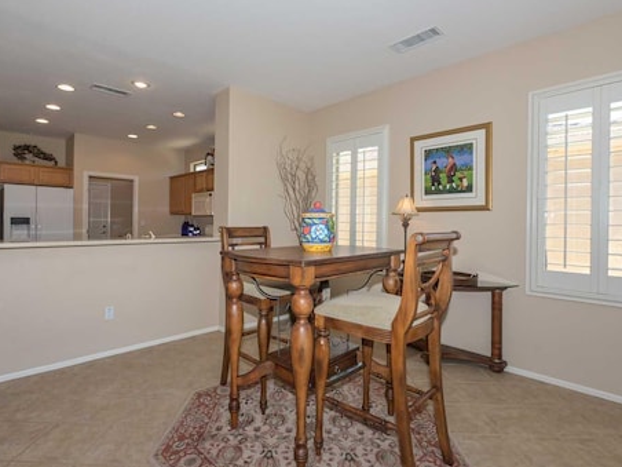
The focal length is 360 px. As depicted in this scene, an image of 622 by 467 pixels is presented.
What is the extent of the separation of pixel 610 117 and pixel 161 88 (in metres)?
3.84

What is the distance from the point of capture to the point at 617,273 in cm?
247

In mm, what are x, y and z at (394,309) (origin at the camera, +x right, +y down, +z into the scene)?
(385, 351, 1719)

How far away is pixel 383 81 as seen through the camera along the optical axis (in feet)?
11.7

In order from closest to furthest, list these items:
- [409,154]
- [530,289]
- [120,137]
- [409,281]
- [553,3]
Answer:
[409,281], [553,3], [530,289], [409,154], [120,137]

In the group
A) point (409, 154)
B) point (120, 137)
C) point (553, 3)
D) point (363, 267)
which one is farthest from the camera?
point (120, 137)

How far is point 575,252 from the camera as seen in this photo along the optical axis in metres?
2.64

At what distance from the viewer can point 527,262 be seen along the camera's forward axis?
2849 mm

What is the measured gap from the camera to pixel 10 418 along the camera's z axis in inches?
82.4

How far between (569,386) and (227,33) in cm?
353

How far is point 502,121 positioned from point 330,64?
4.98ft

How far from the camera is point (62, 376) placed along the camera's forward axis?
2681mm

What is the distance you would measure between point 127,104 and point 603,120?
15.0 ft

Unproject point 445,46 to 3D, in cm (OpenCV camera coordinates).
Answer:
(106, -149, 285)

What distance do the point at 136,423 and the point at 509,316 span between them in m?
2.77

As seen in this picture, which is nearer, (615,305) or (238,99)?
(615,305)

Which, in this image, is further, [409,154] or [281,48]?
[409,154]

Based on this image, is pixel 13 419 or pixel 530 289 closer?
pixel 13 419

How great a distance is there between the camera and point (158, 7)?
7.35 feet

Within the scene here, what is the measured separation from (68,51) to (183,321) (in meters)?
2.63

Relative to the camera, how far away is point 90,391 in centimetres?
245

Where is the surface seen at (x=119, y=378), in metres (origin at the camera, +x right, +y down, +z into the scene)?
(-1.45, 1.08, 2.68)

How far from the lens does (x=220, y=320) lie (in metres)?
3.90
